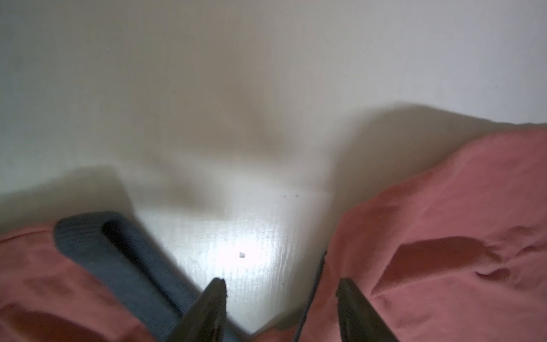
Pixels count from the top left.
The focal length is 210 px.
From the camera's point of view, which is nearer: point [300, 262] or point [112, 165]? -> point [112, 165]
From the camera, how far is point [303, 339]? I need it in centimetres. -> about 12.2 cm
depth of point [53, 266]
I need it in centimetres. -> about 10.0 cm
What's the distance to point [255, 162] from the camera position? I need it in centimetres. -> about 11.6 cm
